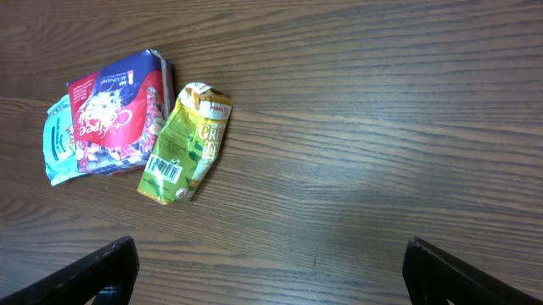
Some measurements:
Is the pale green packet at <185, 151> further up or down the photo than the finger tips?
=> up
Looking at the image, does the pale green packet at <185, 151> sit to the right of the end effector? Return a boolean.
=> false
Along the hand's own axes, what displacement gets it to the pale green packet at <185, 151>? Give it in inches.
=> left: 3.6 / down: 2.1 / forward: 7.8
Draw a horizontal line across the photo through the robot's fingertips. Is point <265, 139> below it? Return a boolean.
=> false
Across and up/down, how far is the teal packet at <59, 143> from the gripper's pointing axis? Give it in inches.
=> left: 11.0 / down: 2.7
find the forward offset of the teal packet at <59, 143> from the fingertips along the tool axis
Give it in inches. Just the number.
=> 10.2
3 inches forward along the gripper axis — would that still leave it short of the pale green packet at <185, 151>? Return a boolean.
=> true
